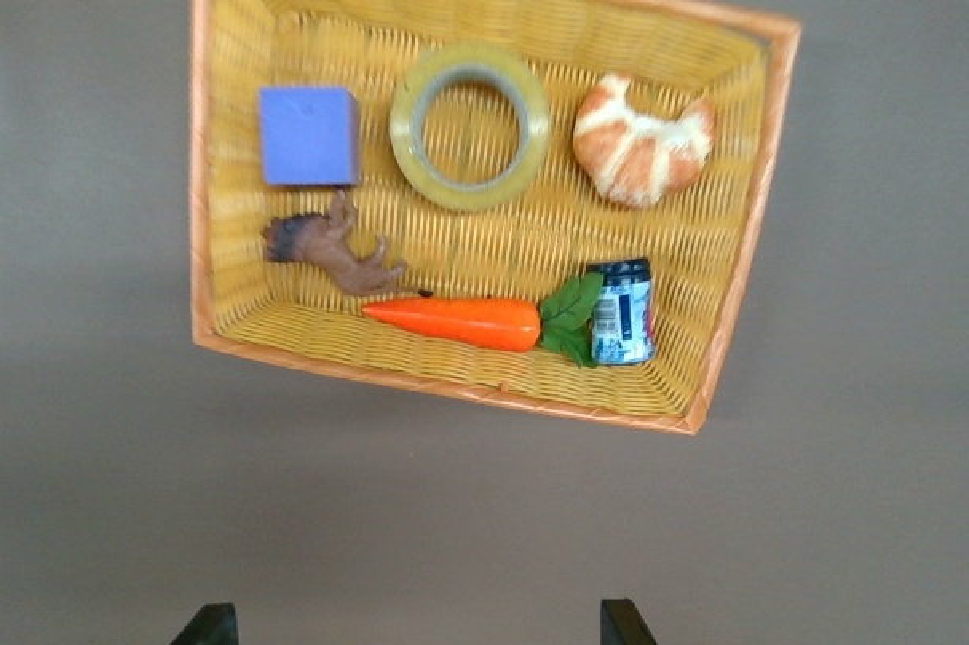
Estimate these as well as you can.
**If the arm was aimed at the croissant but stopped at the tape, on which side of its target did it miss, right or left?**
left

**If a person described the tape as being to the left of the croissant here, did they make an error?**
no

